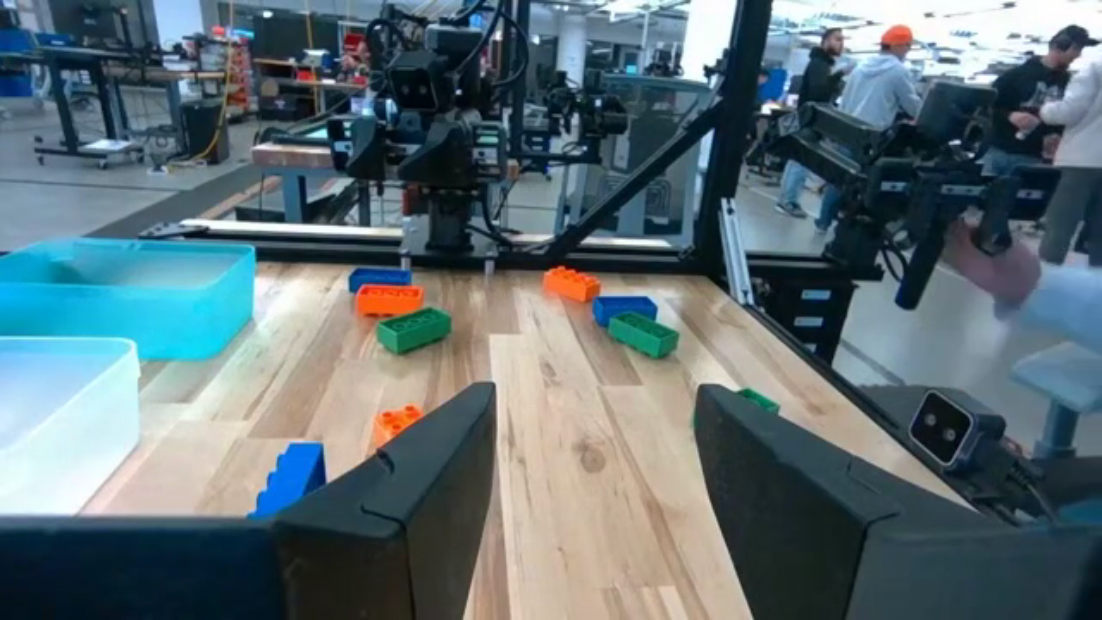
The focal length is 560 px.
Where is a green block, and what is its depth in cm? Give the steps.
Pixel: (648, 336)
Endpoints: (612, 320), (673, 348)
Span in the image = √((673 - 612)² + (348 - 320)²) = 67 px
Actual span ≈ 6.8 cm
Depth = focal length · actual span / span in the image = 560 · 6.8 / 67 = 56.8 cm
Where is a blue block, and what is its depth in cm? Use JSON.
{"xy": [610, 307], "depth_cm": 59.6}
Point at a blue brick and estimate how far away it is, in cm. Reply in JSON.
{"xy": [365, 276], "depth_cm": 63.8}
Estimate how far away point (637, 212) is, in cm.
197.8
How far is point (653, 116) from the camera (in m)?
2.839
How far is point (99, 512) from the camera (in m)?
0.309
